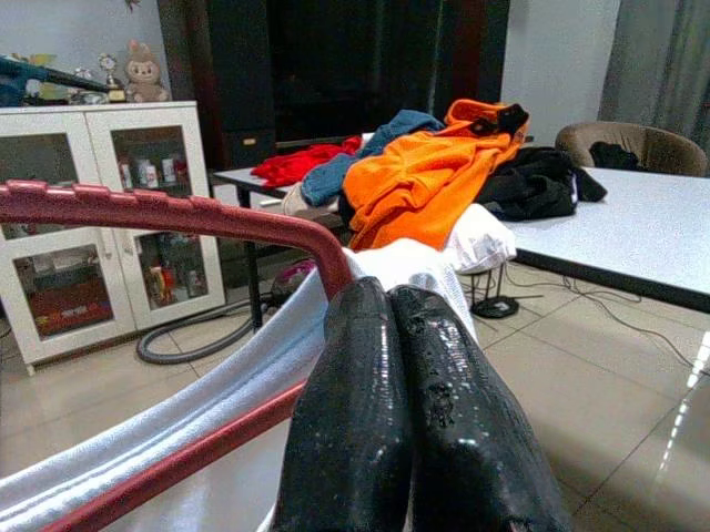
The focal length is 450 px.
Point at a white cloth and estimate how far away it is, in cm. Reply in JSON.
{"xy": [479, 244], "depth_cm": 60.5}
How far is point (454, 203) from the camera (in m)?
0.643
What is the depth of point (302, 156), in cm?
107.1
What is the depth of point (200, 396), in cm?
15.8
